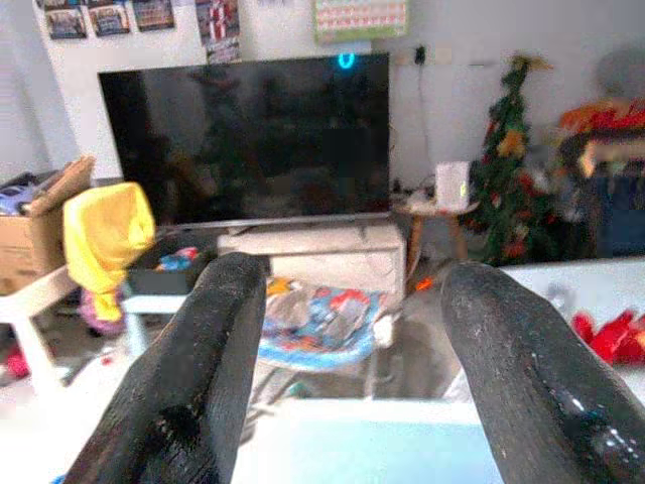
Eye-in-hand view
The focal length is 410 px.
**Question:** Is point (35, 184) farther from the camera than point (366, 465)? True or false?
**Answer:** true

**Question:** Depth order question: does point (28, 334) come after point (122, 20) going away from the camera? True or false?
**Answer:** false

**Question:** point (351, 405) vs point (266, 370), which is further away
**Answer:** point (266, 370)

